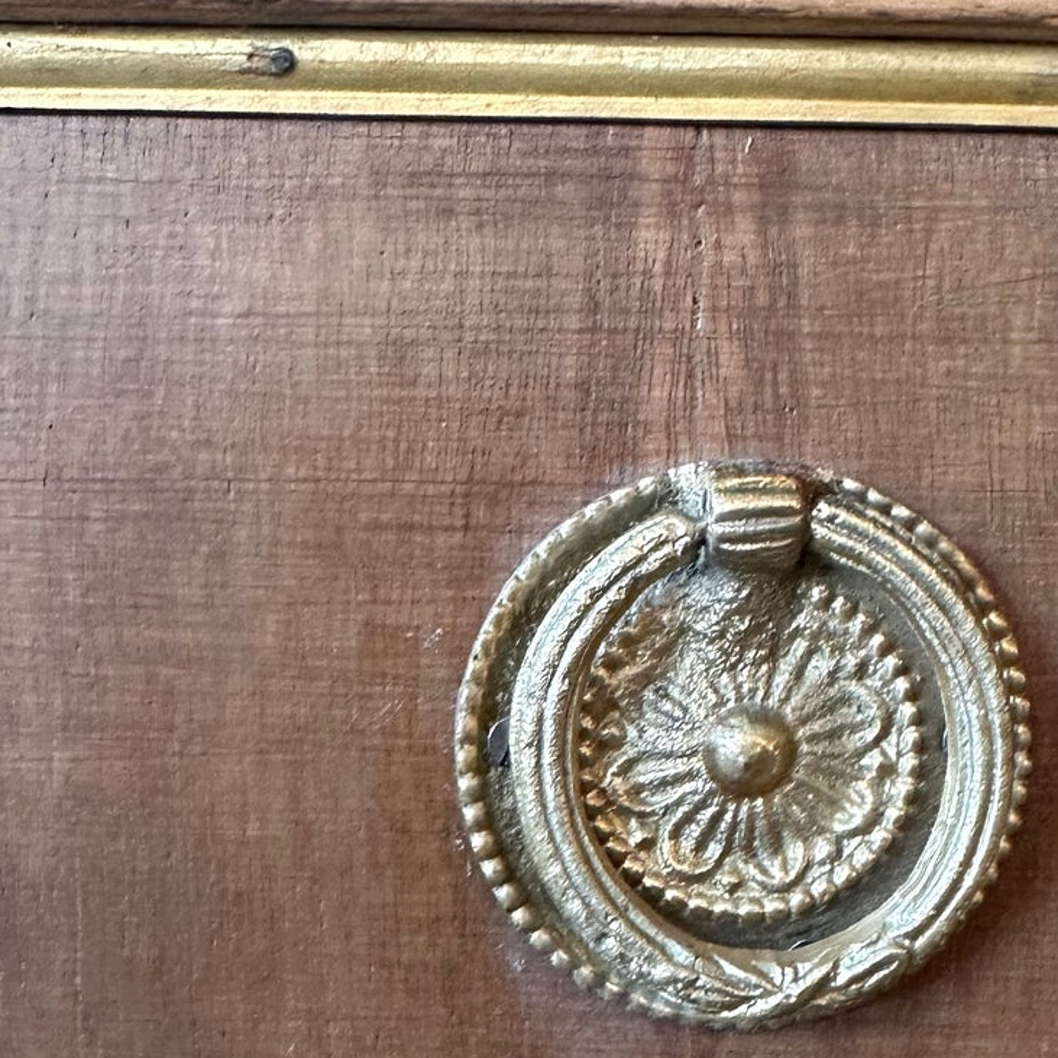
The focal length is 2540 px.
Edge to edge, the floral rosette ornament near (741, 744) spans 5.5 centimeters.
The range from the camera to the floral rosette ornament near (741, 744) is 23.9 centimeters.
